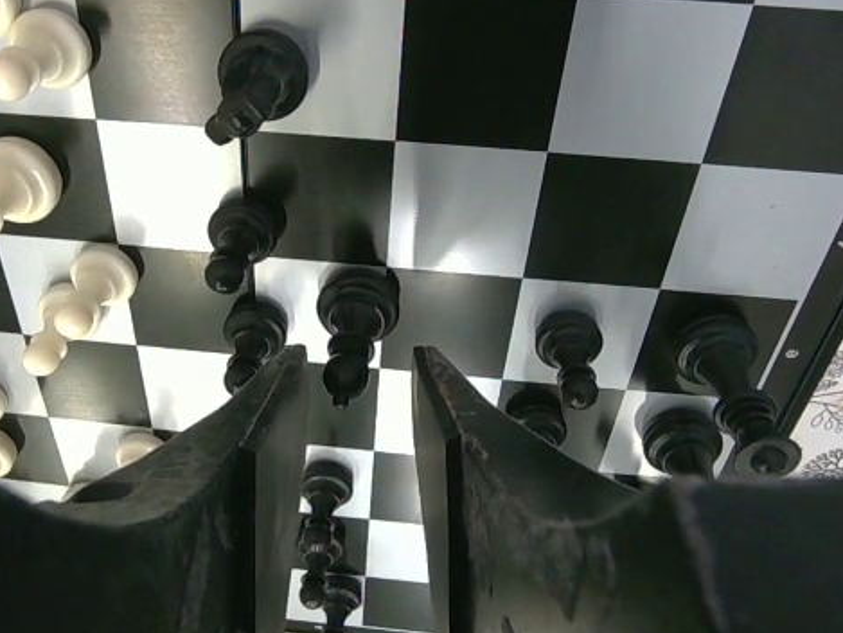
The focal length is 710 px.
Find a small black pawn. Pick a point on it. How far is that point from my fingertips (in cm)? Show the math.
Where the fingertips would meet: at (354, 365), depth ≈ 14.9 cm
Small black pawn: at (261, 69), depth ≈ 12.4 cm
Forward = object depth - fingertip depth = 12.4 - 14.9 = -2.5 cm
Right of the fingertips ≈ -1.6 cm
Down from the fingertips ≈ -5.5 cm
Straight-line distance = √(forward² + right² + down²) = √((-2.5)² + (-1.6)² + (-5.5)²) = 6.2 cm
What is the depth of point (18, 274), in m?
0.177
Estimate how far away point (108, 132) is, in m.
0.152
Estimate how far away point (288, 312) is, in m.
0.176
